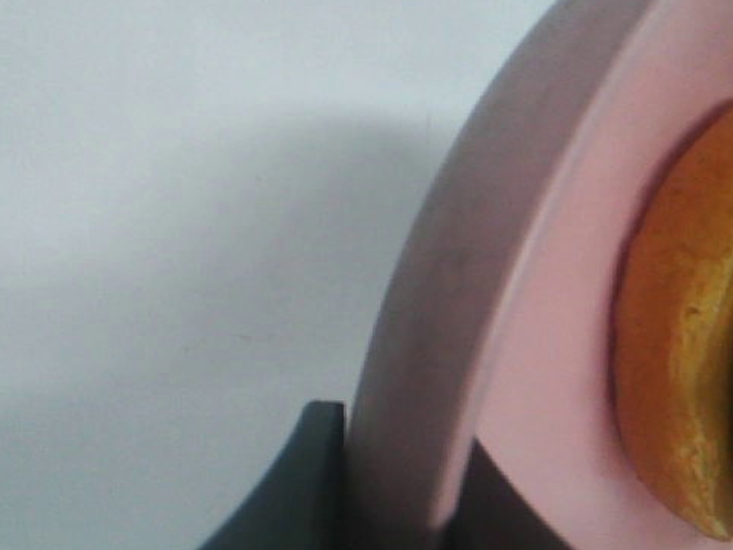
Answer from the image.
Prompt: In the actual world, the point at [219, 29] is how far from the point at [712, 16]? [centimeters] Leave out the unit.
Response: 16

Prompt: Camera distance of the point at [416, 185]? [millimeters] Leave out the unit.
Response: 328

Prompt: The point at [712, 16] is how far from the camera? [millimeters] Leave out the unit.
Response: 141

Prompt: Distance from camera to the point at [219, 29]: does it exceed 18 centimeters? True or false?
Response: True

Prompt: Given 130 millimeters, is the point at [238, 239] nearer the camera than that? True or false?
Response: False

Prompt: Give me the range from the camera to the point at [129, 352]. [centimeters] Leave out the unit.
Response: 26

